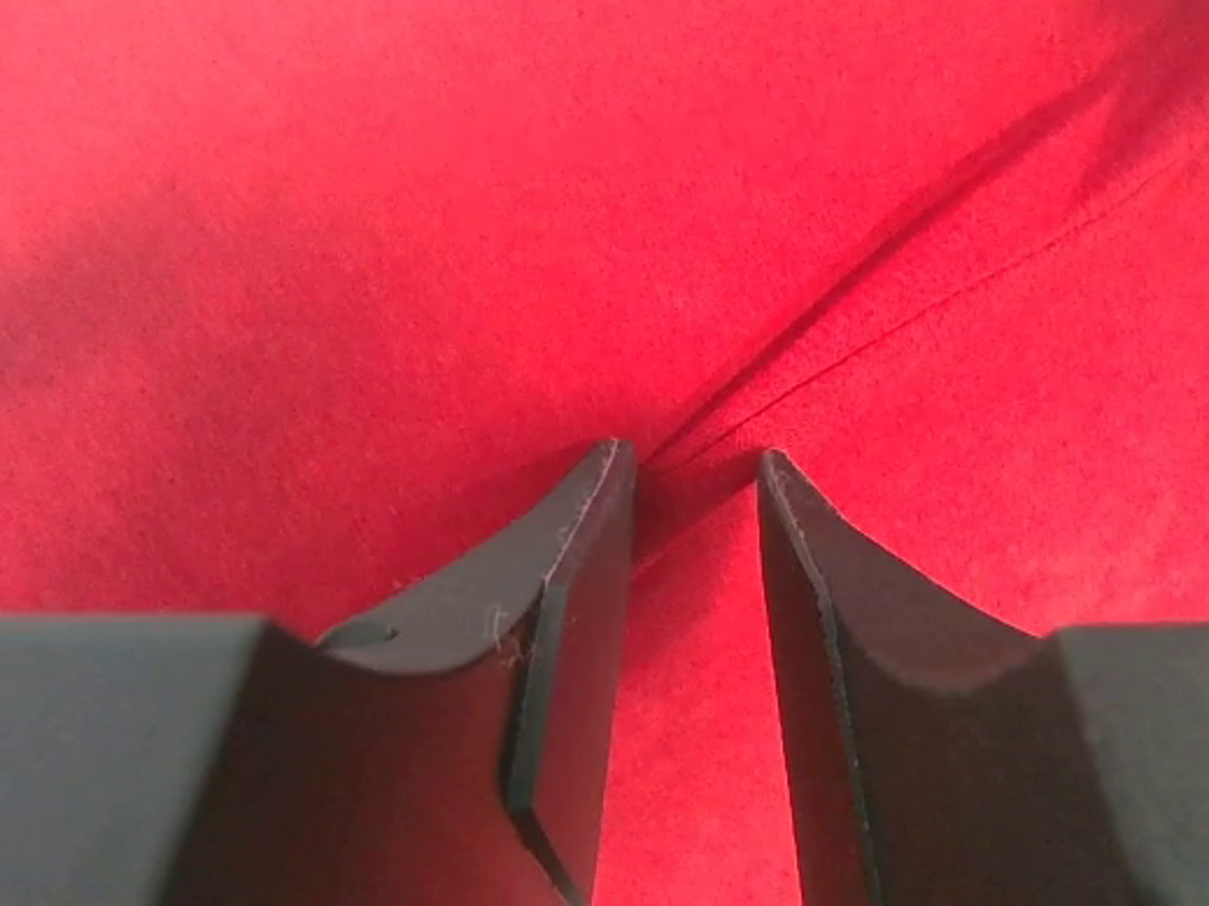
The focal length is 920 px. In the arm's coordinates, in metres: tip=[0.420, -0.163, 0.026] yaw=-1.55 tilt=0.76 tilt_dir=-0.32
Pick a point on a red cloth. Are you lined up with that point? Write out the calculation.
Red cloth: pixel (939, 143)
Spot straight below the gripper: (680, 458)
Offset right in the picture ≈ 0.046 m
Offset up in the picture ≈ 0.053 m
Picture right, in the arm's axes = (cos(yaw), sin(yaw)) = (cos(-1.55), sin(-1.55)) = (0.021, -1.000)
Picture up, in the arm's axes = (-sin(yaw), cos(yaw)) = (1.000, 0.021)
Move = offset right · picture right + offset up · picture up = 0.046 · (0.021, -1.000) + 0.053 · (1.000, 0.021) = (0.054, -0.045) m
New position = tip + move = (0.420, -0.163) + (0.054, -0.045) = (0.474, -0.208) m
Distance to move = √(0.054² + (-0.045)²) = 0.070 m
Lined up (within 0.02 m)? 0.070 ≥ 0.02, so no
